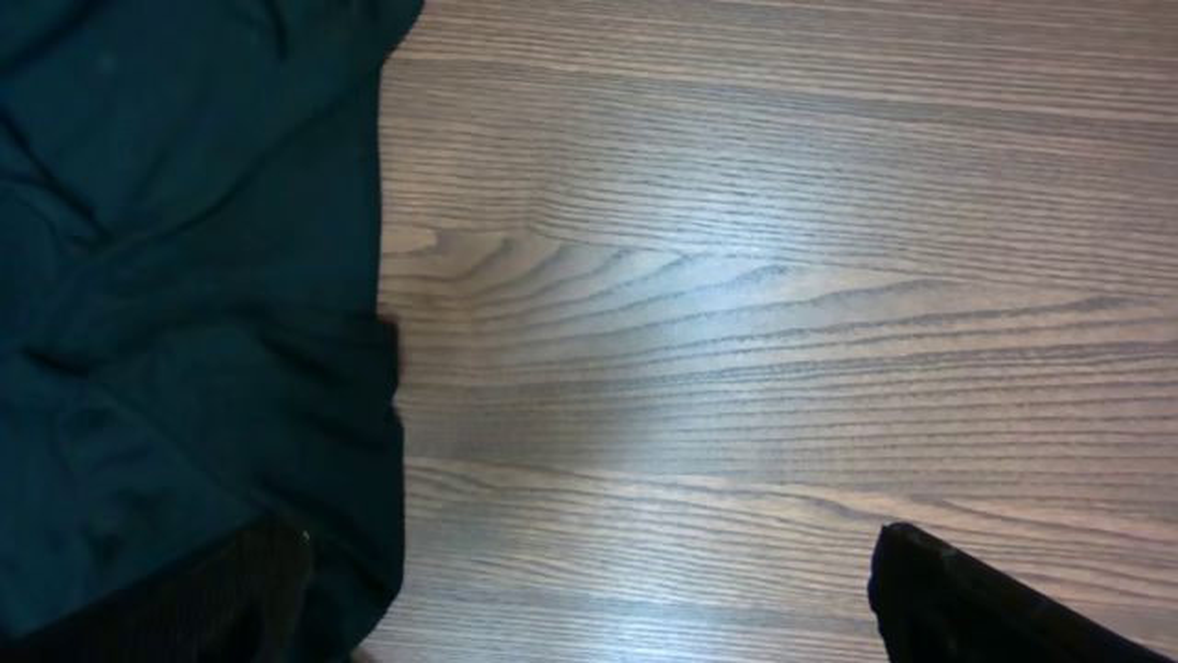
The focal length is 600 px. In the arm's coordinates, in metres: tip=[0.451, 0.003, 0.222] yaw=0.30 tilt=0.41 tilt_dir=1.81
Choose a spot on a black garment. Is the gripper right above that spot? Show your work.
Black garment: pixel (197, 348)
Going straight down, the gripper lands at: (578, 376)
Error right in the picture ≈ -0.192 m
Error up in the picture ≈ 0.014 m
Picture right, in the arm's axes = (cos(yaw), sin(yaw)) = (cos(0.30), sin(0.30)) = (0.955, 0.296)
Picture up, in the arm's axes = (-sin(yaw), cos(yaw)) = (-0.296, 0.955)
Move = error right × picture right + error up × picture up = -0.192 × (0.955, 0.296) + 0.014 × (-0.296, 0.955) = (-0.188, -0.043) m
Target = tip + move = (0.451, 0.003) + (-0.188, -0.043) = (0.263, -0.040) m
Length of the move = √((-0.188)² + (-0.043)²) = 0.193 m
Lined up (within 0.02 m)? 0.193 ≥ 0.02, so no
